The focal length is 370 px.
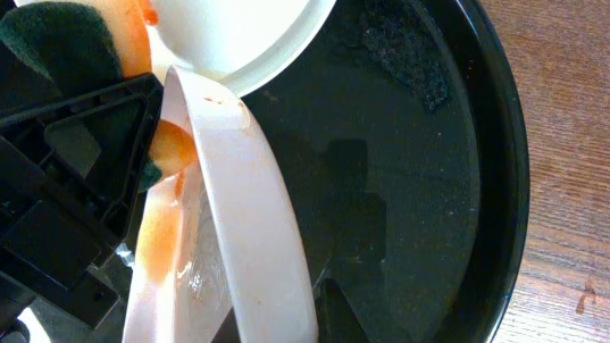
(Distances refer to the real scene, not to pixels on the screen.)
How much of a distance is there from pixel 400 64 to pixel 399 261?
0.356ft

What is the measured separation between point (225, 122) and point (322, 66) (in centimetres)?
13.0

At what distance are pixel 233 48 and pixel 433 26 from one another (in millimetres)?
108

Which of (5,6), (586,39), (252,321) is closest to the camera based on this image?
(252,321)

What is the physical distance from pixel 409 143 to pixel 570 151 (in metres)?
0.083

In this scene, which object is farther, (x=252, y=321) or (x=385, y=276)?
(x=385, y=276)

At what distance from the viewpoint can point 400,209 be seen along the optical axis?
206mm

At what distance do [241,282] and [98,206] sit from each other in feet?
0.344

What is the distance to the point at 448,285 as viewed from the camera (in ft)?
0.673

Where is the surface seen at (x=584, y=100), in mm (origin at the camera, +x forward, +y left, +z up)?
(196, -145, 37)

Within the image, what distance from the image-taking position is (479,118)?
0.636ft

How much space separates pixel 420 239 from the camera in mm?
205

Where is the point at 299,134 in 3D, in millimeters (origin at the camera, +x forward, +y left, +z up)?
(209, 3, 21)

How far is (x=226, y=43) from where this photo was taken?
0.664 feet

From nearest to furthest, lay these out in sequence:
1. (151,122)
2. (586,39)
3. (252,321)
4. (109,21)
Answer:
(252,321)
(109,21)
(151,122)
(586,39)

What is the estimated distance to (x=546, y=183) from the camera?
0.654 ft

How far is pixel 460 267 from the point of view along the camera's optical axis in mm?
204

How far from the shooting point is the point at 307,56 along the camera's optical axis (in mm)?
206

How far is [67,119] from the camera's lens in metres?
0.138

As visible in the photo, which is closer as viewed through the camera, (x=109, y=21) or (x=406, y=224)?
(x=109, y=21)

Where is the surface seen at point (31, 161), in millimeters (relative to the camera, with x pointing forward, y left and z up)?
(109, 84, 3)

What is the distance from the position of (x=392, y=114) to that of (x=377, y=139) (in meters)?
0.016

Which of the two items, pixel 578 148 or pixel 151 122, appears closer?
pixel 151 122
